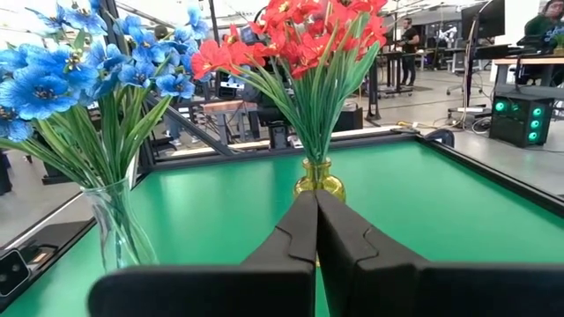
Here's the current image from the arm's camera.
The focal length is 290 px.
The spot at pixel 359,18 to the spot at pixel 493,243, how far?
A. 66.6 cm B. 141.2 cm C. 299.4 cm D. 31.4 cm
D.
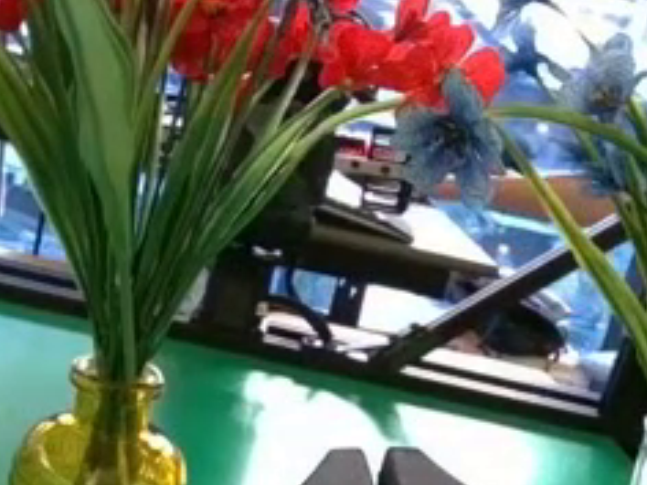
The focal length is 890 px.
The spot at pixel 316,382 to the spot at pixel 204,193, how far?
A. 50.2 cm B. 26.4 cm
A.
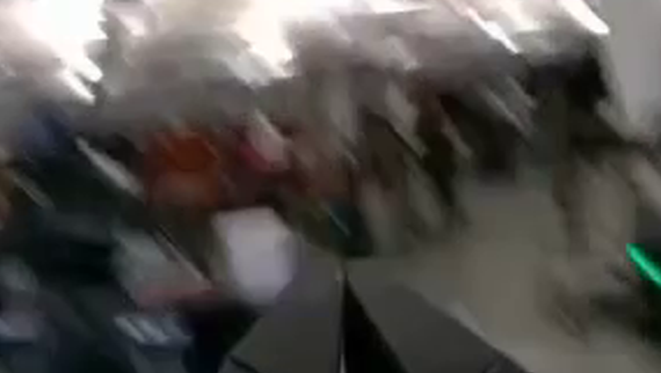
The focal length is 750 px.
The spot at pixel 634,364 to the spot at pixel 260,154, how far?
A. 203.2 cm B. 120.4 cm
A.
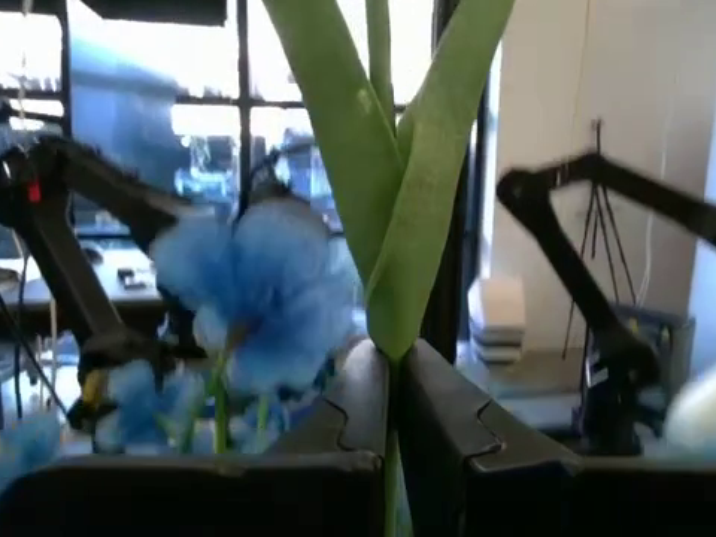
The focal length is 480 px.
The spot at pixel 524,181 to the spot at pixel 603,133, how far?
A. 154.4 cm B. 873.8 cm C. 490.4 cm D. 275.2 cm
D.
